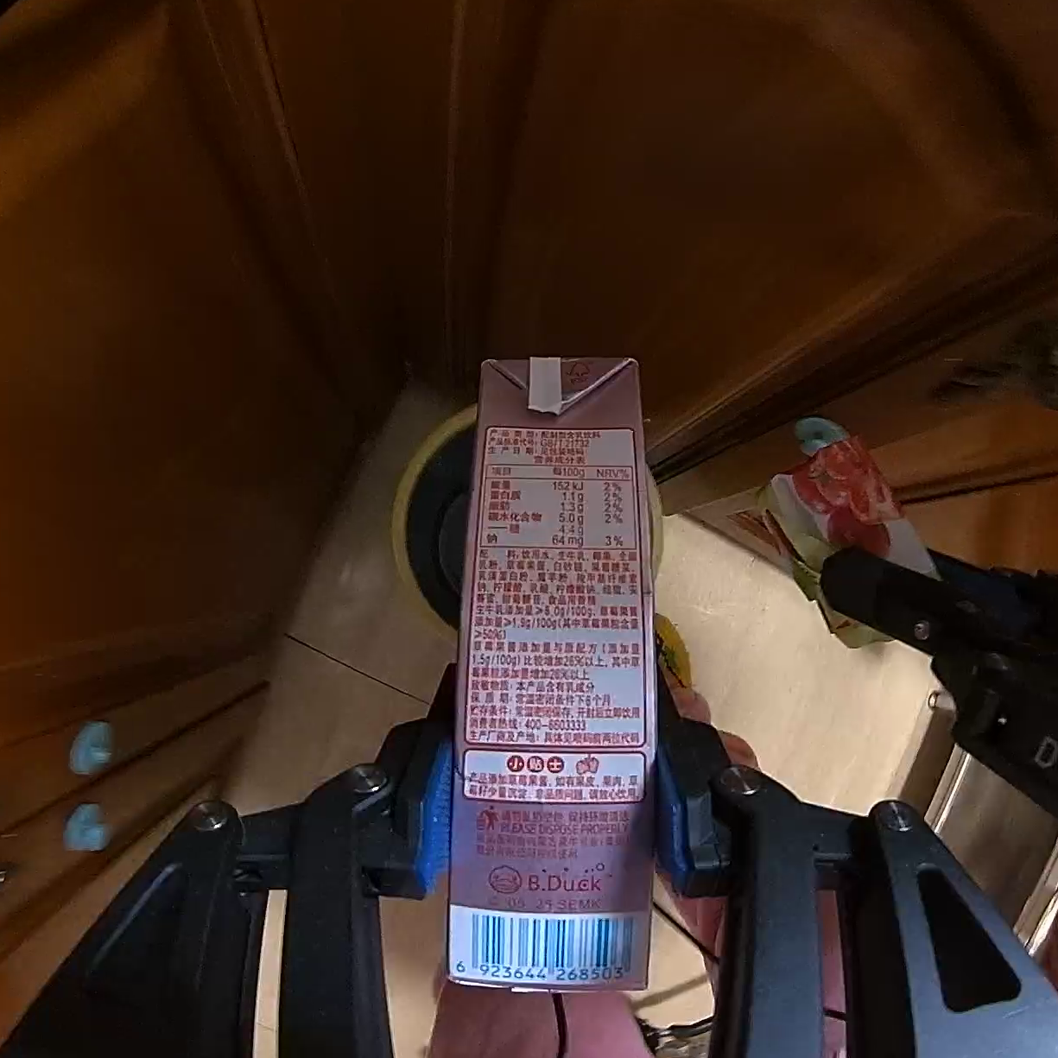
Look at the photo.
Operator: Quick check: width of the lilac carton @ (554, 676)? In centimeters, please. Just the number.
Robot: 3.6
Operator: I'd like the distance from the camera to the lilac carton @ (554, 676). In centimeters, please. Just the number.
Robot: 9.4
